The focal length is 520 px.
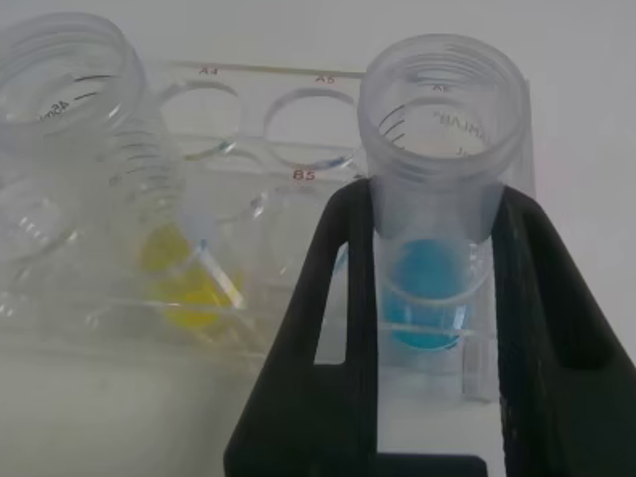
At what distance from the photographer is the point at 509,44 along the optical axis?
0.853 ft

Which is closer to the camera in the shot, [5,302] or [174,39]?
[5,302]

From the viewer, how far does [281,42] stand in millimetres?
279

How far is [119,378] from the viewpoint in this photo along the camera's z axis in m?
0.200

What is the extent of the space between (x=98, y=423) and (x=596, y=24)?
0.972 feet

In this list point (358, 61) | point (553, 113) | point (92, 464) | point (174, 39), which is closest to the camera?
point (92, 464)

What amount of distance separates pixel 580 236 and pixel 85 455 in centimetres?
20.0

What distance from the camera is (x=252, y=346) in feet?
0.644

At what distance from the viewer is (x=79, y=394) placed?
0.652 ft

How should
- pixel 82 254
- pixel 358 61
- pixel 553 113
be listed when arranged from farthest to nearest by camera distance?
pixel 358 61 > pixel 553 113 > pixel 82 254

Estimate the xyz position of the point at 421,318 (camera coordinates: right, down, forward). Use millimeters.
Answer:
(30, 23, 148)

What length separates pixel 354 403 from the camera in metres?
0.077

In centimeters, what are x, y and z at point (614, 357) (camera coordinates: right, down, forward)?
(4.7, 1.9, 7.7)

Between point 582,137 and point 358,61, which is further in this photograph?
point 358,61

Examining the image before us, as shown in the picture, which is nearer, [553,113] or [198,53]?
[553,113]

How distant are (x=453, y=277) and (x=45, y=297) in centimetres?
16.4

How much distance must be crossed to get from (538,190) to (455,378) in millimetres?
91

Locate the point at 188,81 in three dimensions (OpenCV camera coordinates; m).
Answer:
(-0.064, -0.079, 0.271)

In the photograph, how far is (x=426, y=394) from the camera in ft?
0.593

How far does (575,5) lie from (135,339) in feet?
0.905

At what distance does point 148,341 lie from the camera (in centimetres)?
20.4

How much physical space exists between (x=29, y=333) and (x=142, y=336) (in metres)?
0.043

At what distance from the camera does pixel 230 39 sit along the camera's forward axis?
11.19 inches
